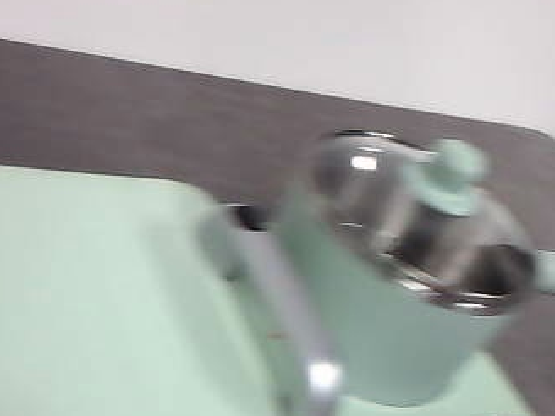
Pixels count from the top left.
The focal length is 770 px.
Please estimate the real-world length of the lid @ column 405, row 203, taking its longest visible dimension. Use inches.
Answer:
5.9 in
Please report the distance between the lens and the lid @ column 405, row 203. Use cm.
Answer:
45.4 cm
